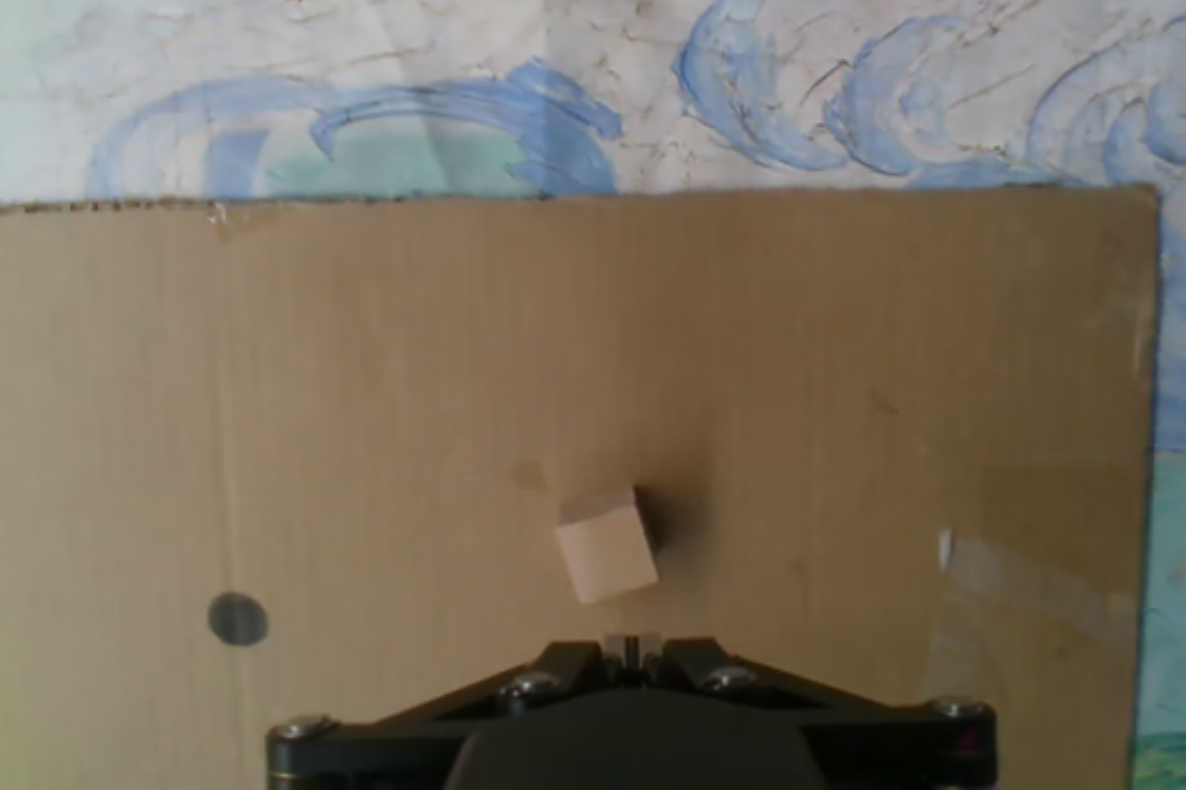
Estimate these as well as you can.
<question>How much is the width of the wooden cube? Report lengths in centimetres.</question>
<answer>~3.0 centimeters</answer>
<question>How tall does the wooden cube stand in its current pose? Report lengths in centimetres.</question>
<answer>~3.0 centimeters</answer>
